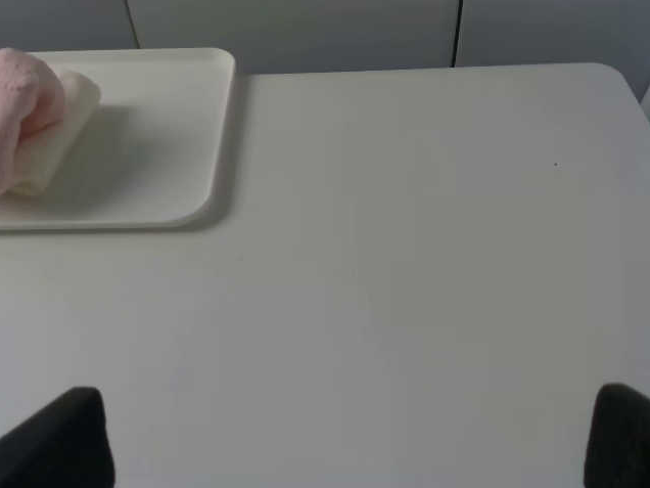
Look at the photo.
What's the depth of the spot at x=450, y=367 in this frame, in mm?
401 mm.

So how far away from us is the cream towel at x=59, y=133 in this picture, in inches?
19.8 in.

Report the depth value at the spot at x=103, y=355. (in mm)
412 mm.

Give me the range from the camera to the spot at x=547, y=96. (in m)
0.579 m.

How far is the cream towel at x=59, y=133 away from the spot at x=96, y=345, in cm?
18.8 cm.

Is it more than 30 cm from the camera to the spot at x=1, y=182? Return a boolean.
True

